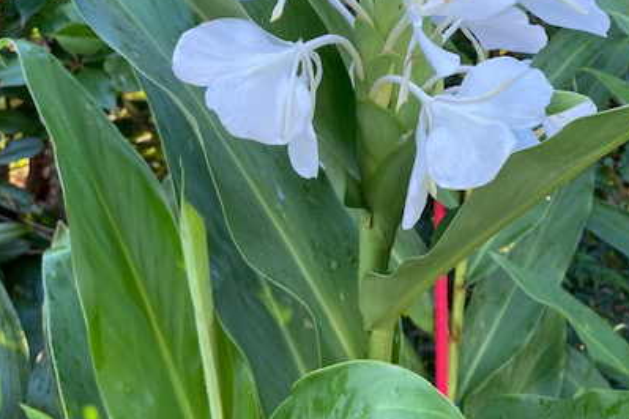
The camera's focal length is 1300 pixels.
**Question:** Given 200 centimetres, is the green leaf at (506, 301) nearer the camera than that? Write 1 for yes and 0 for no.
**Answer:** 1

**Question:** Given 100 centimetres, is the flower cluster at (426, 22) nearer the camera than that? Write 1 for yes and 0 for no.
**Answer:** 1

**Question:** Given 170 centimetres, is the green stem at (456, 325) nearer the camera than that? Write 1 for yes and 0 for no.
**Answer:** 1

